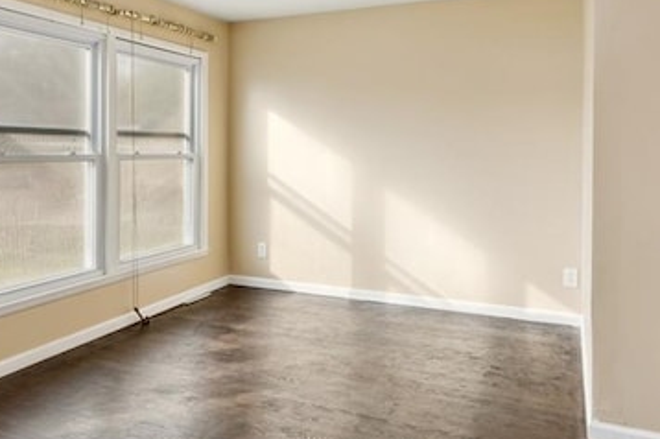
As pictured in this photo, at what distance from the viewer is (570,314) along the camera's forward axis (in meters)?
4.36

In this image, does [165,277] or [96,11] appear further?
[165,277]

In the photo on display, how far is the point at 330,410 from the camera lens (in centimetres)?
298

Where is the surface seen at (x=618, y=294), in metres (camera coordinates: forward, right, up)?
(2.56, 1.27, -0.32)

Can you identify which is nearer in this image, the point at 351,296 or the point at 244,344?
the point at 244,344

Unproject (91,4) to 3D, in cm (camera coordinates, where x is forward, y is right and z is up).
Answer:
(367, -162, 146)

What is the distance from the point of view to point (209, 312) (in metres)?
4.64

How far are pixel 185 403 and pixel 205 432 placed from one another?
353mm

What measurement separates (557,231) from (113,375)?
3.20m

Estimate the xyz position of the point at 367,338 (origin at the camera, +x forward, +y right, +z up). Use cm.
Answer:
(406, 26, -81)

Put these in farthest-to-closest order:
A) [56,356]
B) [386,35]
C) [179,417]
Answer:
[386,35]
[56,356]
[179,417]

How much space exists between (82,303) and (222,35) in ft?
8.86

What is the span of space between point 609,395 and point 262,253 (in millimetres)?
3386

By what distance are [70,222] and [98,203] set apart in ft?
0.72

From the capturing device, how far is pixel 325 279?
5173mm

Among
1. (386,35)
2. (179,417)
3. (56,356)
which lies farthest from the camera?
(386,35)

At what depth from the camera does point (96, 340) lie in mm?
3988

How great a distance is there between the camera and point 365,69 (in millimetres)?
4780

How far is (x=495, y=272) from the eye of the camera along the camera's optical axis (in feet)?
14.8

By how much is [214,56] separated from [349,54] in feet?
4.16

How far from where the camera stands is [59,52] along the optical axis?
3.66m

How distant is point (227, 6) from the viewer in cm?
461

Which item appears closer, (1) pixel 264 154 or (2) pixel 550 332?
(2) pixel 550 332
